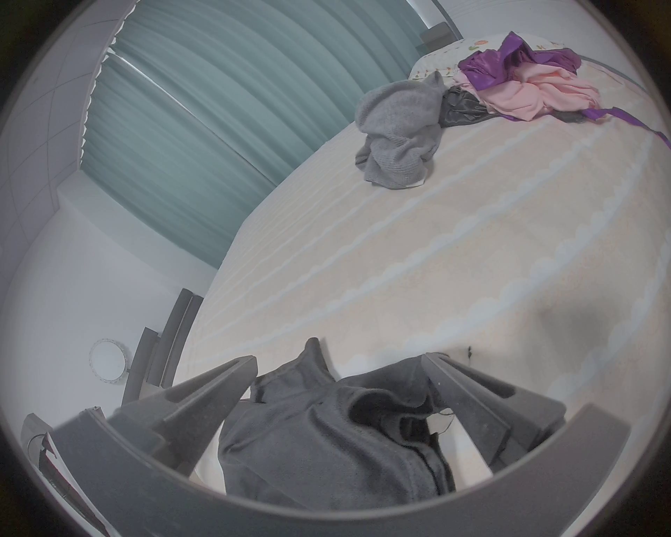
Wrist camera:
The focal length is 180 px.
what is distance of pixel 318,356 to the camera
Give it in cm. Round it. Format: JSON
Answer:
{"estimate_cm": 17}
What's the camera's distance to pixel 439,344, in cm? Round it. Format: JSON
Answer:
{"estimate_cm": 12}
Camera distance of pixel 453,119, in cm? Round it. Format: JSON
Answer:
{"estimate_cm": 23}
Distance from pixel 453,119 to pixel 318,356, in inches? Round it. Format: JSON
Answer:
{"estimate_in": 17}
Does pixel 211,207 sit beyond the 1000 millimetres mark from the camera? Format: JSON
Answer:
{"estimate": true}
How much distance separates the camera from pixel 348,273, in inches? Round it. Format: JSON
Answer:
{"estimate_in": 9}
